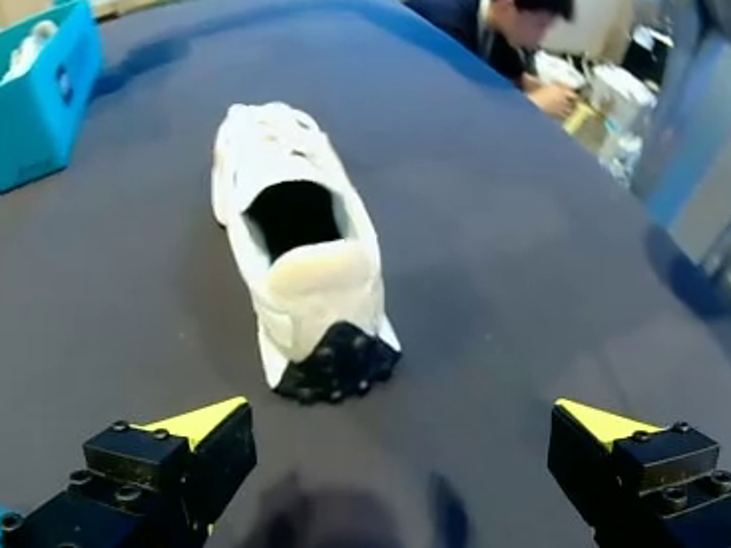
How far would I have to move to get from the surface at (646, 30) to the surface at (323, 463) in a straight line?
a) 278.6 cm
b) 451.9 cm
a) 278.6 cm
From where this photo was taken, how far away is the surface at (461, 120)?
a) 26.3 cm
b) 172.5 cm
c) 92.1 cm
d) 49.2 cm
d) 49.2 cm
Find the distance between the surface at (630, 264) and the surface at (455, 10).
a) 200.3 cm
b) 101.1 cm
b) 101.1 cm
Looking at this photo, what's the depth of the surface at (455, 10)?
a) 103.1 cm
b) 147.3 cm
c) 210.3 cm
a) 103.1 cm
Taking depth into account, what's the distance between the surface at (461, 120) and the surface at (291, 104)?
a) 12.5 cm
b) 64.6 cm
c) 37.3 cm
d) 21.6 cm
d) 21.6 cm
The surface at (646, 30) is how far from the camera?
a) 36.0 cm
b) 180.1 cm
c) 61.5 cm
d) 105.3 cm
b) 180.1 cm
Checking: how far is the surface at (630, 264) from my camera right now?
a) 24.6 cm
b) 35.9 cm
b) 35.9 cm
